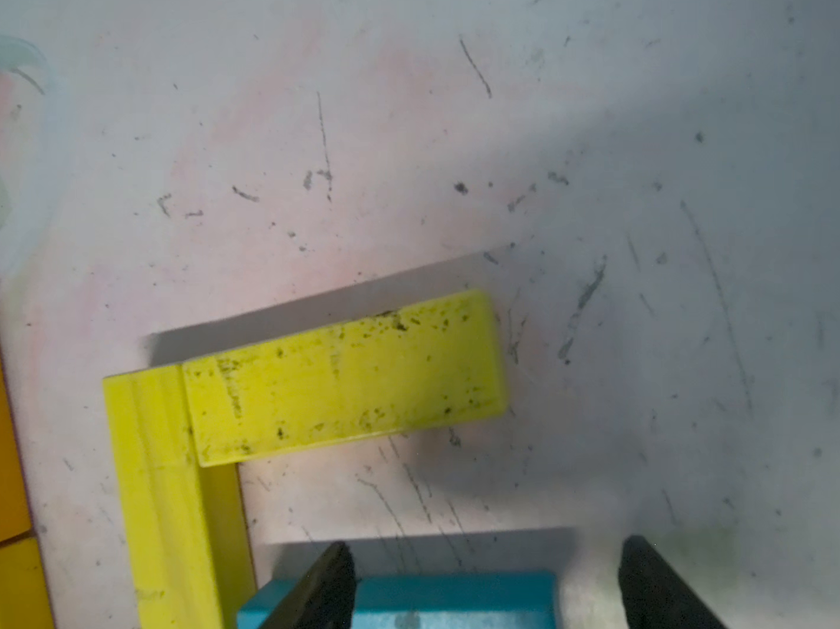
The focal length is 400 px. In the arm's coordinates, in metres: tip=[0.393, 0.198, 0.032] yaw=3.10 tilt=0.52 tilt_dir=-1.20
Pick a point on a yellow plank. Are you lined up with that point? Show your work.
Yellow plank: pixel (407, 368)
Where the gripper would land: (495, 517)
Gap right in the image ≈ -0.020 m
Gap up in the image ≈ 0.041 m
Image right, in the arm's axes = (cos(yaw), sin(yaw)) = (cos(3.10), sin(3.10)) = (-0.999, 0.042)
Image up, in the arm's axes = (-sin(yaw), cos(yaw)) = (-0.042, -0.999)
Move = gap right × image right + gap up × image up = -0.020 × (-0.999, 0.042) + 0.041 × (-0.042, -0.999) = (0.018, -0.042) m
New position = tip + move = (0.393, 0.198) + (0.018, -0.042) = (0.411, 0.156) m
Distance to move = √(0.018² + (-0.042)²) = 0.046 m
Lined up (within 0.02 m)? 0.046 ≥ 0.02, so no
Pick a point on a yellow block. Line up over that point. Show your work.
Yellow block: pixel (183, 513)
Where the gripper would land: (495, 517)
Gap right in the image ≈ -0.090 m
Gap up in the image ≈ -0.001 m
Image right, in the arm's axes = (cos(yaw), sin(yaw)) = (cos(3.10), sin(3.10)) = (-0.999, 0.042)
Image up, in the arm's axes = (-sin(yaw), cos(yaw)) = (-0.042, -0.999)
Move = gap right × image right + gap up × image up = -0.090 × (-0.999, 0.042) + (-0.001) × (-0.042, -0.999) = (0.090, -0.003) m
New position = tip + move = (0.393, 0.198) + (0.090, -0.003) = (0.483, 0.195) m
Distance to move = √(0.090² + (-0.003)²) = 0.090 m
Already lined up (within 0.02 m)? 0.090 ≥ 0.02, so no
